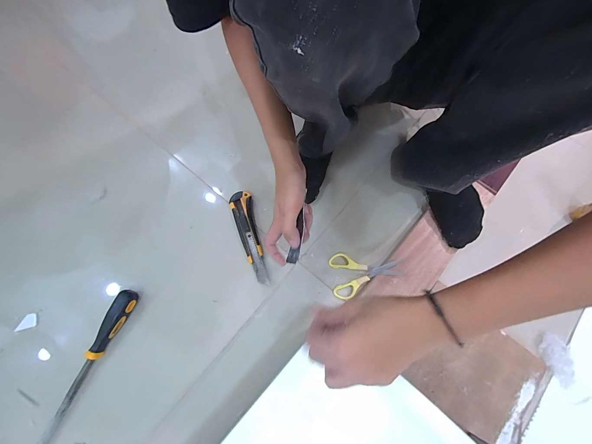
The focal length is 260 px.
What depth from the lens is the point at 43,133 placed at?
958 millimetres

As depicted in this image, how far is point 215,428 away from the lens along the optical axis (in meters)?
0.374

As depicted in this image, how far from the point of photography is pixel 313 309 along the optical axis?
444 millimetres

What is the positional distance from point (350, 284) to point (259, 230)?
192mm

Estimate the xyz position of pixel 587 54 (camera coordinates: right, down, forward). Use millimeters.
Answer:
(175, -100, 155)

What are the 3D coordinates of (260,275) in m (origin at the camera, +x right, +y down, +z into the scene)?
(-0.061, 0.093, 0.448)

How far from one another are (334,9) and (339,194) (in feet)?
1.244

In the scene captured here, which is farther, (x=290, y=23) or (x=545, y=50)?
(x=545, y=50)

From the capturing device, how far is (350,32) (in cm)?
15.3

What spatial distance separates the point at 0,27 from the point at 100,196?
813 mm

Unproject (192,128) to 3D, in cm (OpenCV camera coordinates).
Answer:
(-23.1, -20.9, 57.4)

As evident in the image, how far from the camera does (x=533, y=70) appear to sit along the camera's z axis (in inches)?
7.35

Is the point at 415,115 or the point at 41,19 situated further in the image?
the point at 41,19

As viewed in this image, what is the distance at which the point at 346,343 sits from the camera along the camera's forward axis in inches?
9.25

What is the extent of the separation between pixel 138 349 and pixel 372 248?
1.406 ft

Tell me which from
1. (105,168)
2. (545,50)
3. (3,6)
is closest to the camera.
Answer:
(545,50)

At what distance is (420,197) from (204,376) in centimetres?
49.5

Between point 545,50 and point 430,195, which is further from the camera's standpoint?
point 430,195

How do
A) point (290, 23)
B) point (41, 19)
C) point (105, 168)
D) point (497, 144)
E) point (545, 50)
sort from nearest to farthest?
point (290, 23)
point (545, 50)
point (497, 144)
point (105, 168)
point (41, 19)

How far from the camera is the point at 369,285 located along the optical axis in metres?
0.440

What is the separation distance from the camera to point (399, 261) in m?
0.452

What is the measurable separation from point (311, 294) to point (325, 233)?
11.5cm

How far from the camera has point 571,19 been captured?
15.2cm
